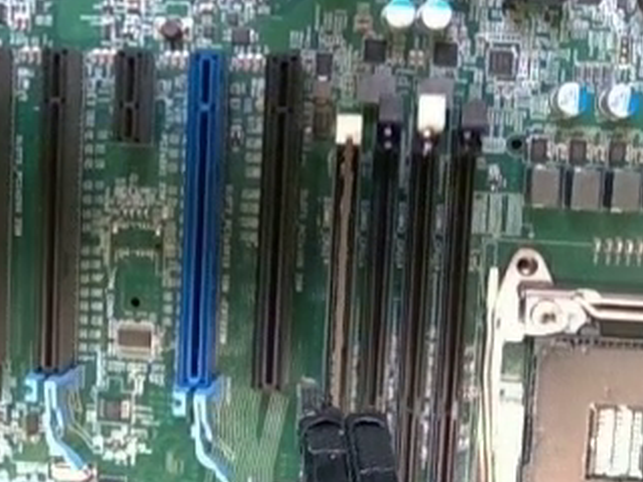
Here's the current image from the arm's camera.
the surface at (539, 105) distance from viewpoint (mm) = 214
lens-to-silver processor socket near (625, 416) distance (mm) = 220
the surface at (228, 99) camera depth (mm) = 217
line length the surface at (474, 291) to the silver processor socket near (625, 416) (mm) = 53
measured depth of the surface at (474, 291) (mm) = 219
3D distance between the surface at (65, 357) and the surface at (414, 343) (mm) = 97
